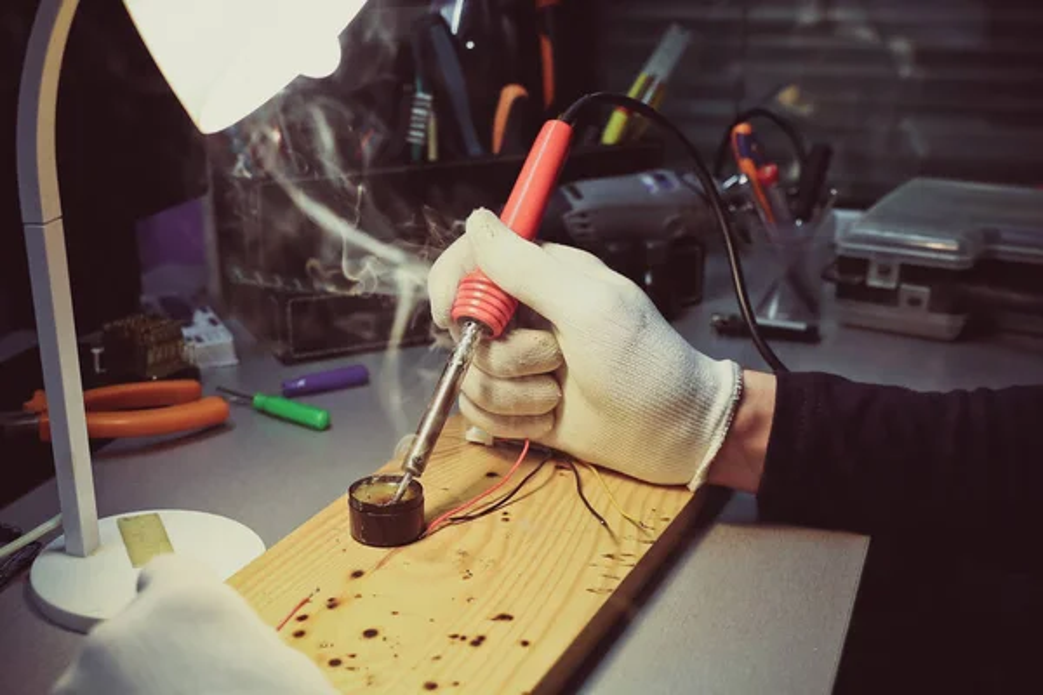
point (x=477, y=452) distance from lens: 0.792 m.
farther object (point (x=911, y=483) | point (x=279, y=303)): Point (x=279, y=303).
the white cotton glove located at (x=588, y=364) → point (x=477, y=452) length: 0.083 m.
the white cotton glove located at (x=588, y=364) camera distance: 0.742 m.
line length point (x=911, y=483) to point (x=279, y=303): 0.372 m.
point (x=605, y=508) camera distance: 0.743 m.
